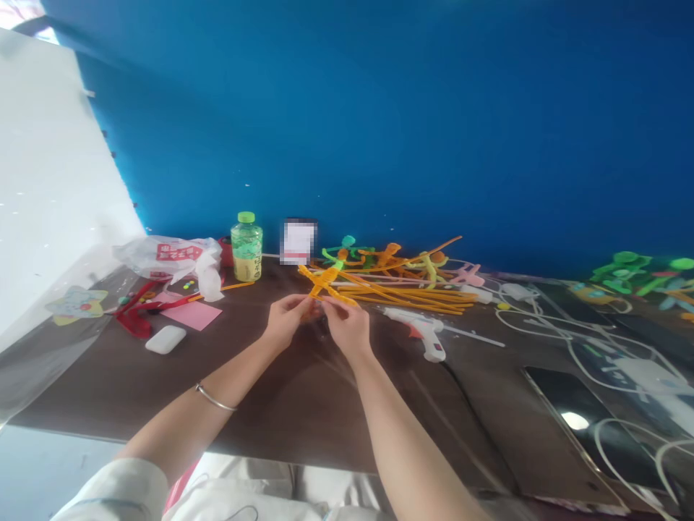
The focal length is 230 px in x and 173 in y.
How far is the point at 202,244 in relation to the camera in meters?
0.470

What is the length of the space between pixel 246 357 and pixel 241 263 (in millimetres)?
246

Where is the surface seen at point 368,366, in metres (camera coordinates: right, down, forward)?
(0.026, 0.184, 0.325)

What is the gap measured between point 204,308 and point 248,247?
18.0 cm

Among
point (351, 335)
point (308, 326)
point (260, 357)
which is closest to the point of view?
point (260, 357)

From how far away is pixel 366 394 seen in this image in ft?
1.018

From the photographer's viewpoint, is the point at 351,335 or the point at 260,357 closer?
the point at 260,357

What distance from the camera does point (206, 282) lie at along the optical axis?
0.381 m

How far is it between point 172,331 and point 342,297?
0.285 m

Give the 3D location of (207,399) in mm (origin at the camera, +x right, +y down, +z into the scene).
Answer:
(-156, 213, 231)

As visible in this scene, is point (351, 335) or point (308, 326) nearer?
point (351, 335)

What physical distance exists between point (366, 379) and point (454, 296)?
37.2cm

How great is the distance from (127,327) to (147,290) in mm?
115

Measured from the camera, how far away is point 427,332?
472mm

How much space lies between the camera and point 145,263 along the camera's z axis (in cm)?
39.2

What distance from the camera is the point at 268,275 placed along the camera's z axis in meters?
0.553

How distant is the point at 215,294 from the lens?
1.243 feet

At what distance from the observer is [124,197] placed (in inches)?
15.46

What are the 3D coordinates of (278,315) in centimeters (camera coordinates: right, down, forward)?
(-10.5, 11.5, 34.5)

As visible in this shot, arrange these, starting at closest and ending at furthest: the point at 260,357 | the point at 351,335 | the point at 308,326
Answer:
the point at 260,357, the point at 351,335, the point at 308,326

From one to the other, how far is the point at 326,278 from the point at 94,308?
409 millimetres

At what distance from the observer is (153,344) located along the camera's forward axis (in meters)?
0.290
